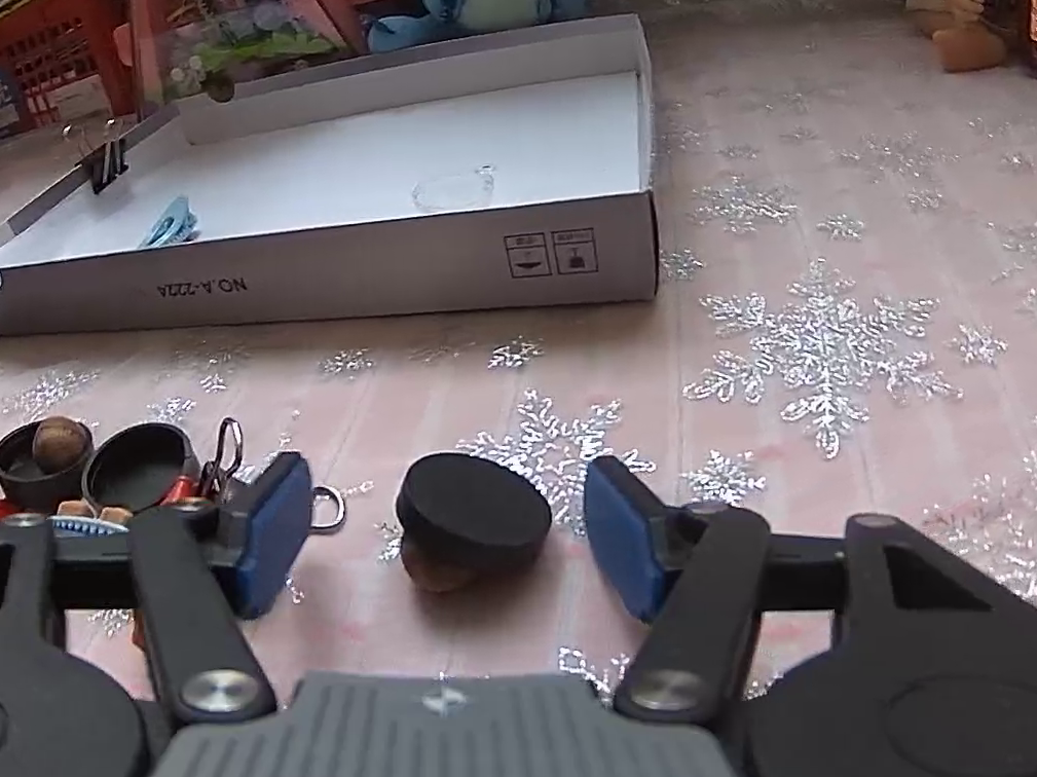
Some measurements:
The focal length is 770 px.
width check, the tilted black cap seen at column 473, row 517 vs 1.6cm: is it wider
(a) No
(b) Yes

b

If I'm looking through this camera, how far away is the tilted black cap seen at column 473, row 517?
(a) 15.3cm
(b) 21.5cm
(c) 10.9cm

a

